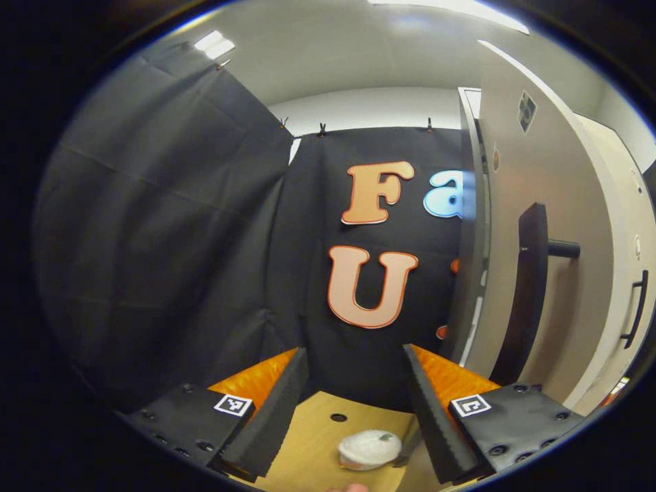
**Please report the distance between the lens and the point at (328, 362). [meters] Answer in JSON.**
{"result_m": 0.786}

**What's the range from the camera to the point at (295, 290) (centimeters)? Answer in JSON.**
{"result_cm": 85.7}

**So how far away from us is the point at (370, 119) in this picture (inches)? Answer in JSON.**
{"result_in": 40.0}

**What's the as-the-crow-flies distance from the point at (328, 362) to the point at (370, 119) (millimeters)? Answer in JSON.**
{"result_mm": 1390}

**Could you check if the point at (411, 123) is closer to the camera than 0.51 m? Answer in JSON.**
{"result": false}

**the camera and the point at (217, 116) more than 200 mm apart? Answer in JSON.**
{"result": true}

